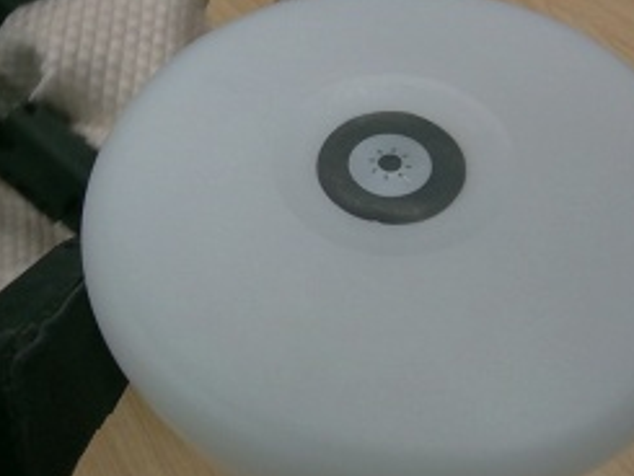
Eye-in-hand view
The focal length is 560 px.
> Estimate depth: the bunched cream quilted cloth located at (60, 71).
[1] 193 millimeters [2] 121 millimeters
2
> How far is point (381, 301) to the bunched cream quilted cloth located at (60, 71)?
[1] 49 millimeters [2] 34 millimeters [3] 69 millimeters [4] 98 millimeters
4
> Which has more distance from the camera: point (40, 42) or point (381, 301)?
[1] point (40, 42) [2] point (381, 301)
1
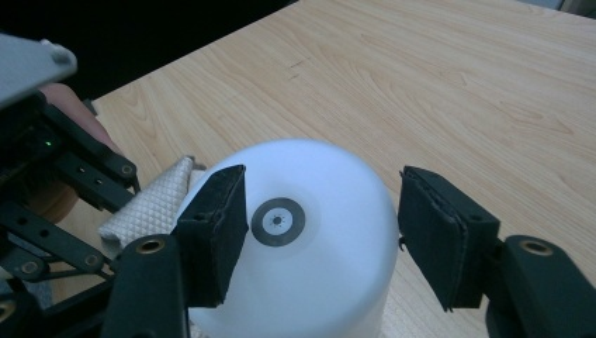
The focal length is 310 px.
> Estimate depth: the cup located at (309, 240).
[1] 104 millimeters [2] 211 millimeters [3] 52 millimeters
1
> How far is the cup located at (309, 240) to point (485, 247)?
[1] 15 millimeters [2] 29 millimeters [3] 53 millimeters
3
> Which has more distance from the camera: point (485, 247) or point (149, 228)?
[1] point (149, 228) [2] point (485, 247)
1
